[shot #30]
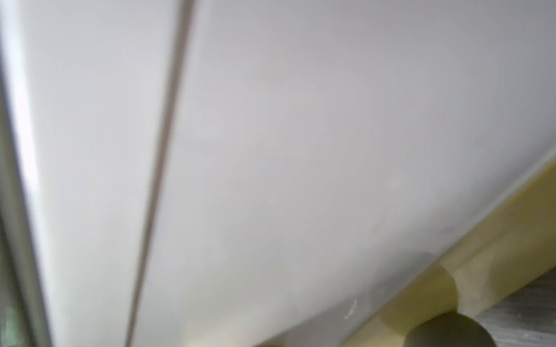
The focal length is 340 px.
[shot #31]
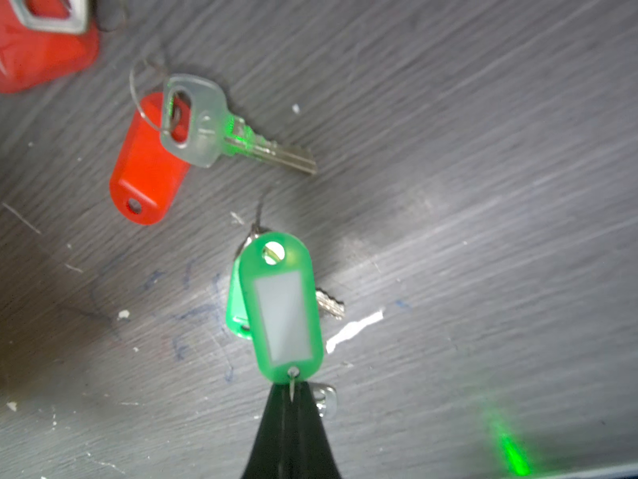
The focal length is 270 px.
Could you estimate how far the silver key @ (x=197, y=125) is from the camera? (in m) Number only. 0.084
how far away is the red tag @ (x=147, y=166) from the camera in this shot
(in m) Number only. 0.091
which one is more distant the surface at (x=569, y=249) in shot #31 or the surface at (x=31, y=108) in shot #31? surface at (x=569, y=249) in shot #31
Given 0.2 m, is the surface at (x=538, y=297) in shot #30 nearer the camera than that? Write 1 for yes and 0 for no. 1
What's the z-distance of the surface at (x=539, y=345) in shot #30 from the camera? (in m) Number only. 0.114
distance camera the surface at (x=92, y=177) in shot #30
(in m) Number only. 0.040
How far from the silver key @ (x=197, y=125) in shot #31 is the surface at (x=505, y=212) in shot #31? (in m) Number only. 0.109
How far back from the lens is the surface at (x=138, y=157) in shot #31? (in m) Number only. 0.089
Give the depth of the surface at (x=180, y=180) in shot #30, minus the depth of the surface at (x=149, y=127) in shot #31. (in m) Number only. -0.042
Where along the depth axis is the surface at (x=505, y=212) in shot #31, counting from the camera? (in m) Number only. 0.100
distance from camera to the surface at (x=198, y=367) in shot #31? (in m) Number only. 0.142
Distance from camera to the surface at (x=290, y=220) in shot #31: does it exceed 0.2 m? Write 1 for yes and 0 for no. 0
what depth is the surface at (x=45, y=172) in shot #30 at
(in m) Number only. 0.038
